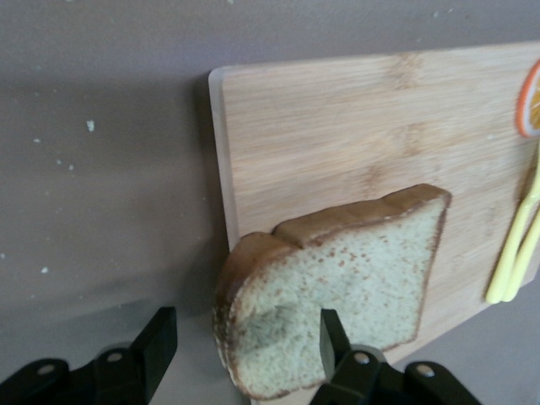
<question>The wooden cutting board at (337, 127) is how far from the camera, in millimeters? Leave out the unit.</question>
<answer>158</answer>
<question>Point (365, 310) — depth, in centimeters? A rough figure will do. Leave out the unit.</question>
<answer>19</answer>
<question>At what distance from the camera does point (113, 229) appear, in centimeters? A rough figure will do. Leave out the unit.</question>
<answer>14</answer>
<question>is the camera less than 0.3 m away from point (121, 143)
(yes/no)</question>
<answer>Yes.</answer>
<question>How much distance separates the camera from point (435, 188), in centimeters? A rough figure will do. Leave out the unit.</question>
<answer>19</answer>
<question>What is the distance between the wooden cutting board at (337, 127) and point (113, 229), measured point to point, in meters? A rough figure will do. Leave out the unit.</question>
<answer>0.11</answer>
